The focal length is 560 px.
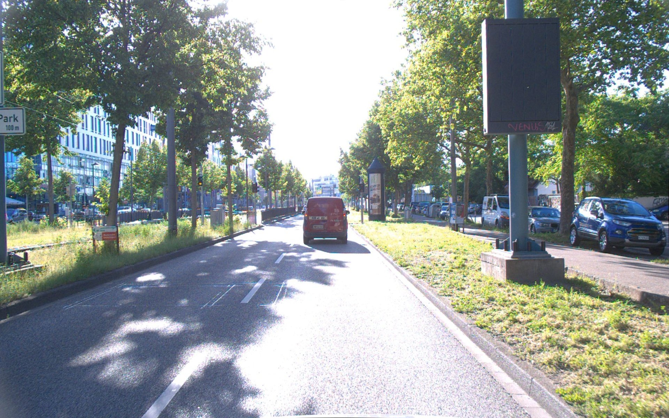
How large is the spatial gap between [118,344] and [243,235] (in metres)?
22.2

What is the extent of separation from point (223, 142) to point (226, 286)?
81.1 ft

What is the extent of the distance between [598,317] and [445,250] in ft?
31.2

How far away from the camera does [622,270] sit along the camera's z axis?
34.9 ft

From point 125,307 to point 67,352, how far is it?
244cm

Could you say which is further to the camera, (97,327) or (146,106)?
(146,106)

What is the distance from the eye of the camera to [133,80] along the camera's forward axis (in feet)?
41.2

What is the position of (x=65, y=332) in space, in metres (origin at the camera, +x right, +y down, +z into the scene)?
(-3.27, 1.44, 6.72)

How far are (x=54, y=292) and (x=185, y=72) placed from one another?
7.56 m

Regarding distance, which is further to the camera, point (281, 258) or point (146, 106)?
point (281, 258)

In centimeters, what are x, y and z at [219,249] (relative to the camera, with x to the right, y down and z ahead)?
(-405, 142, 1897)

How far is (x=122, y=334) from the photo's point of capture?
6.64m

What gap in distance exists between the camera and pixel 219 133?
106 ft

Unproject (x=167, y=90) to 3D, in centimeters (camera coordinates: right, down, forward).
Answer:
(-428, -273, 1398)

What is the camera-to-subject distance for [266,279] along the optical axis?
37.8 ft

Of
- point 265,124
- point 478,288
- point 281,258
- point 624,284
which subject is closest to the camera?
point 624,284

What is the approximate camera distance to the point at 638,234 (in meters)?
16.5

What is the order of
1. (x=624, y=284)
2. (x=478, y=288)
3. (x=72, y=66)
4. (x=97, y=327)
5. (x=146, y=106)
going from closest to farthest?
(x=97, y=327) → (x=624, y=284) → (x=478, y=288) → (x=72, y=66) → (x=146, y=106)

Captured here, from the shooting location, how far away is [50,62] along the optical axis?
11.8 metres

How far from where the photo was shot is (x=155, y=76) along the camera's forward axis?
1432 cm

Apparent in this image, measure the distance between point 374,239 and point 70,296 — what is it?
14.0 meters

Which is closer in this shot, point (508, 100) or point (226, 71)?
point (508, 100)

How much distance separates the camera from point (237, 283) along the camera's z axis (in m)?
11.1
